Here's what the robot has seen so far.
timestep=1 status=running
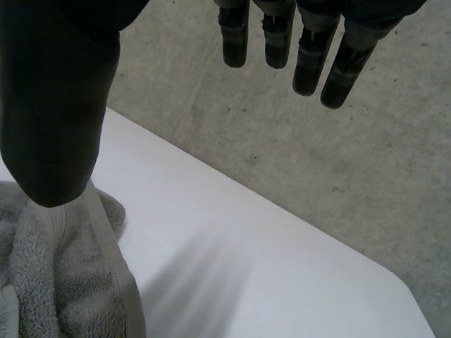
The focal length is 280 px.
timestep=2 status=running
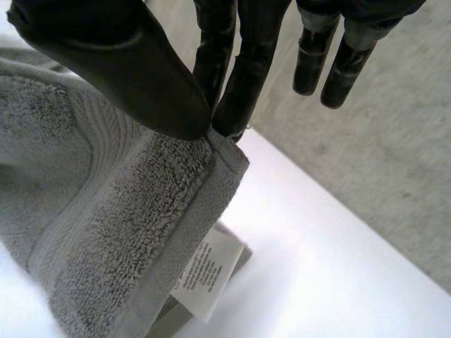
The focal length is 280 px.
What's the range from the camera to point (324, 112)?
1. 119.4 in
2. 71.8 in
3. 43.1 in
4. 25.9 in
4.
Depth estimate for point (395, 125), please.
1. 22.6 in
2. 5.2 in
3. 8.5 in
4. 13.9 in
1.
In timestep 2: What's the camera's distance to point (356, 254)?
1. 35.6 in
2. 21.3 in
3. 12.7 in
2.
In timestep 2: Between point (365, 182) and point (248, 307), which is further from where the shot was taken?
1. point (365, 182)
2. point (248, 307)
1.
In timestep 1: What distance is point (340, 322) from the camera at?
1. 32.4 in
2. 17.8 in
2.
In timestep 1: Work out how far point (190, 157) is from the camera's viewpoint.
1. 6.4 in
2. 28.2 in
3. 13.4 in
2.
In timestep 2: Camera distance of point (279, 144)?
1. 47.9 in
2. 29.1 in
2.
